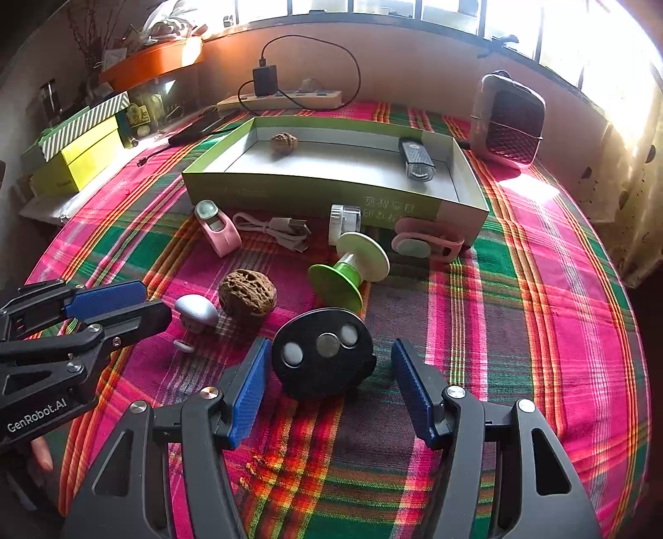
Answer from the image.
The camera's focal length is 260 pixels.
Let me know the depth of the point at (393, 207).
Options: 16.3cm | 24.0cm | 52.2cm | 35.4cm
16.3cm
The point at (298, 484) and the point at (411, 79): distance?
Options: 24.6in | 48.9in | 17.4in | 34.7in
24.6in
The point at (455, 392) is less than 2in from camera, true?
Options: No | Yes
No
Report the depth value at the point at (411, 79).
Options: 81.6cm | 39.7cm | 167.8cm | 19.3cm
39.7cm
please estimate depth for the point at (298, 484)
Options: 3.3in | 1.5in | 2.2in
3.3in
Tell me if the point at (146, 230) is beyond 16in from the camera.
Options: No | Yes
No
